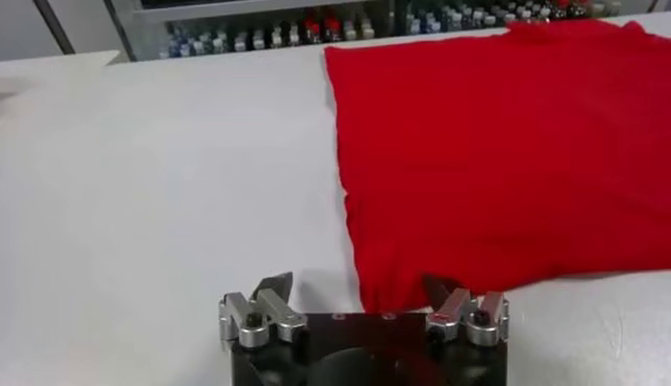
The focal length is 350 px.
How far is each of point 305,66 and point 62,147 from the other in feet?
1.143

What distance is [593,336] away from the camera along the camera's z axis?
22.8 cm

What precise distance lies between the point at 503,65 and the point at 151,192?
48.5 cm

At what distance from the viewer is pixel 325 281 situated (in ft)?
0.870

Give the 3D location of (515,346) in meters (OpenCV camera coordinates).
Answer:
(0.118, 0.098, 0.227)

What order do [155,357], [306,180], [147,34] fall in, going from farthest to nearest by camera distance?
[147,34] > [306,180] > [155,357]

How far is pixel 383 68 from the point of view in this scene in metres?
0.507

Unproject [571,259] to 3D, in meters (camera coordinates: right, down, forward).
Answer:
(0.184, 0.047, 0.267)

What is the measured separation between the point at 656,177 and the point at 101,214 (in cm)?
53.0

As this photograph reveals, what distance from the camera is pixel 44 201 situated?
35.3 cm

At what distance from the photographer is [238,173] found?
366 millimetres

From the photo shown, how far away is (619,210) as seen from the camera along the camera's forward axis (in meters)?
0.295

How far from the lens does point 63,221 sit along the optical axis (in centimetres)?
33.0

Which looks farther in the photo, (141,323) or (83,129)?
(83,129)

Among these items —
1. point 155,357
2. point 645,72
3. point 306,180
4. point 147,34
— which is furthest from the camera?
point 147,34

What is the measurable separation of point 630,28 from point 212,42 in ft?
4.296

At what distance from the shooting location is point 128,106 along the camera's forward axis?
0.490 meters

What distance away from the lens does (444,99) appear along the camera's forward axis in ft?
1.434

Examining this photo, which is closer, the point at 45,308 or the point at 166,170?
the point at 45,308

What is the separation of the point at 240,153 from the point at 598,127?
39.7 centimetres

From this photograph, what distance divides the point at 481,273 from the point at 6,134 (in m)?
0.596

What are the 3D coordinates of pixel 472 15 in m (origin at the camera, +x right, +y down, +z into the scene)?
(0.531, -0.713, 1.336)

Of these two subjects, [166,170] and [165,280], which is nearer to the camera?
[165,280]
